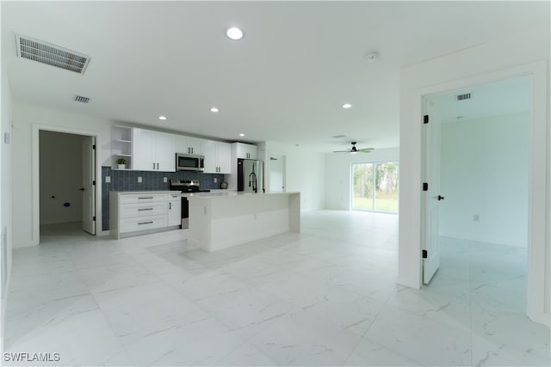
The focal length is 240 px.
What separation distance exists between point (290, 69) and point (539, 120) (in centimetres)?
222

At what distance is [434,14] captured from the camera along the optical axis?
173 centimetres

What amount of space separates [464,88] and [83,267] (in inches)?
189

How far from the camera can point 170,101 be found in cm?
370

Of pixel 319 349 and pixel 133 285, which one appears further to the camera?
pixel 133 285

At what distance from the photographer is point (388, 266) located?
10.2 feet

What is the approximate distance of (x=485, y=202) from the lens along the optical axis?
14.7 feet

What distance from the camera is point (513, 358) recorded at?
4.96 ft

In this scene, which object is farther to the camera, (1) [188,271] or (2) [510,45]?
(1) [188,271]

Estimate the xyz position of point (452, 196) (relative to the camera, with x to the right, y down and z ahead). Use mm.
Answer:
(3589, 262, 4773)

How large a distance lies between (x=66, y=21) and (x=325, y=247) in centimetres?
405

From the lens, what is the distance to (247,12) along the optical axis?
1.72 meters

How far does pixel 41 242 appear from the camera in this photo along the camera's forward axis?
4211mm

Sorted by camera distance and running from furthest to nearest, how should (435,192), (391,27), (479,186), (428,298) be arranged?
(479,186), (435,192), (428,298), (391,27)

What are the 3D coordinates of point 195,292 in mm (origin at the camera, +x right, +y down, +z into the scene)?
(-801, 1100, 2367)

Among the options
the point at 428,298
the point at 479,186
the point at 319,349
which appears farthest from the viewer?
the point at 479,186

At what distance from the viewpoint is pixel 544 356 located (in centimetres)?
153

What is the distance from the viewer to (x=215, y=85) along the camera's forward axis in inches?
121

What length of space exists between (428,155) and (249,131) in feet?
13.9

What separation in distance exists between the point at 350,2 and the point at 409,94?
1.36m

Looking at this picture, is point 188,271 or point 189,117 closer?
point 188,271

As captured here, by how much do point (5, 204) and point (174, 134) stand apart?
3.44m

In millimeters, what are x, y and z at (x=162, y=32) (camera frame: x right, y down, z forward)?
(-938, -1255, 1949)
